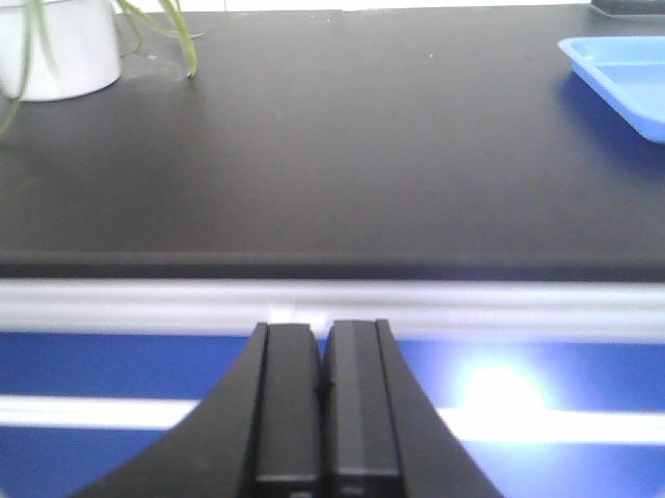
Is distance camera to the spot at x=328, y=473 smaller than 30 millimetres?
No.

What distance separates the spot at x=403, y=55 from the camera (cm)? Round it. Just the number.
72

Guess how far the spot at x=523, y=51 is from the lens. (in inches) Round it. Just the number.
28

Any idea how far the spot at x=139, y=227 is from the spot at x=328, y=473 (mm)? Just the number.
346

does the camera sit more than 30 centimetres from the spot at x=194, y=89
Yes.

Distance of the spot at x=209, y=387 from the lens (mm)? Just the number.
471

